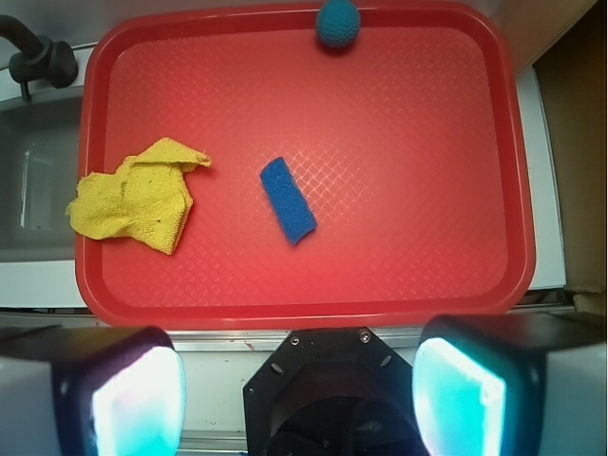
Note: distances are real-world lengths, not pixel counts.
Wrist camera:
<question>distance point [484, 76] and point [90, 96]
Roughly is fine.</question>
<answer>I get 45cm.</answer>
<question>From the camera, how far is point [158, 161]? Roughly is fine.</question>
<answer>Roughly 32cm from the viewpoint.</answer>
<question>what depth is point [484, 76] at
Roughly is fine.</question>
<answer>About 34cm.</answer>
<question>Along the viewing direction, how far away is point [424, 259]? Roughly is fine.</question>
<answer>Looks like 32cm.</answer>
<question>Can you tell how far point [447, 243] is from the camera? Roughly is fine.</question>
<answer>Point [447, 243] sits about 32cm away.</answer>
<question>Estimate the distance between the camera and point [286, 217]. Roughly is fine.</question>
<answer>Point [286, 217] sits about 32cm away.</answer>
